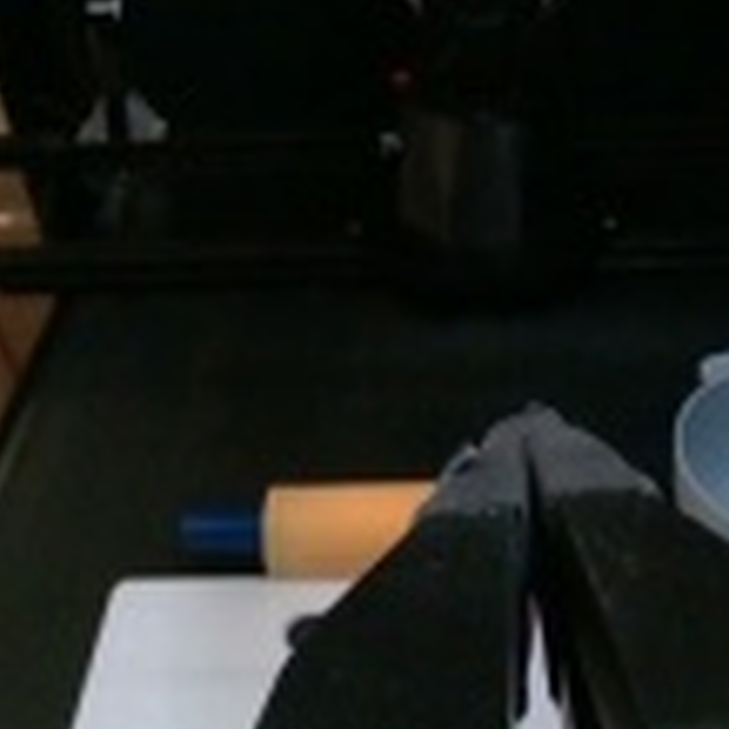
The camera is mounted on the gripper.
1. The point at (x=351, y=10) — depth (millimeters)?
837 mm.
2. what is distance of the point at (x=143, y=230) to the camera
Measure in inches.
32.6 in.
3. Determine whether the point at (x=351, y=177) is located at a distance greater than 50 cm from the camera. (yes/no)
Yes.
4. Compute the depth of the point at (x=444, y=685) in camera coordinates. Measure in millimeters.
82 mm.
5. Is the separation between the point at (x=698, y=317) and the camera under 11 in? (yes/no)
No.
